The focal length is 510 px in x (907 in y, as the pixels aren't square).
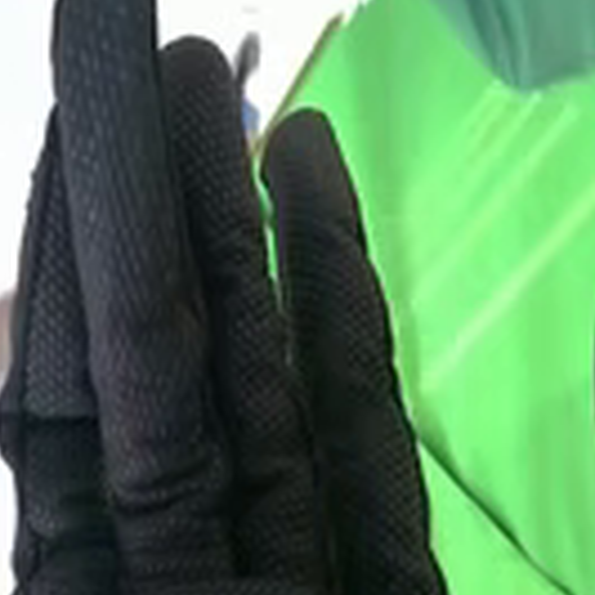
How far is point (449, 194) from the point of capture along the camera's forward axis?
1341mm

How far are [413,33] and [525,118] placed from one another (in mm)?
293

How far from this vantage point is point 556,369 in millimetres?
1337

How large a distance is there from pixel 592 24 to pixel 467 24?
0.166 meters

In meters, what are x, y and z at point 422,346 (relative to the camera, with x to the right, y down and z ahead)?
(0.329, 0.077, 1.386)

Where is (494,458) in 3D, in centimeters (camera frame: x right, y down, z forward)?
(52.0, 24.5, 138.9)

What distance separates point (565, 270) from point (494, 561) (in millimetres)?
487

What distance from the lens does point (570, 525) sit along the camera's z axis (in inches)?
54.03

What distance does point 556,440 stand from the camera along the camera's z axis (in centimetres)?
135.4

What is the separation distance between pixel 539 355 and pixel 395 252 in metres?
0.385

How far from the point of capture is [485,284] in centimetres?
134.5

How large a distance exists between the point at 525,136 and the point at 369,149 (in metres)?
0.372

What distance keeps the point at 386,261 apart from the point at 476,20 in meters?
0.584

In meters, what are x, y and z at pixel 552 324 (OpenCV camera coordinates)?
(0.632, 0.041, 1.330)

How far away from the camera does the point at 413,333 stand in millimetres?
1386

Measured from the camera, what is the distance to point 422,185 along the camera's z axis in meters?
1.349

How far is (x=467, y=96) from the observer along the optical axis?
1.319 m

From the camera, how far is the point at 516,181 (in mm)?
1316
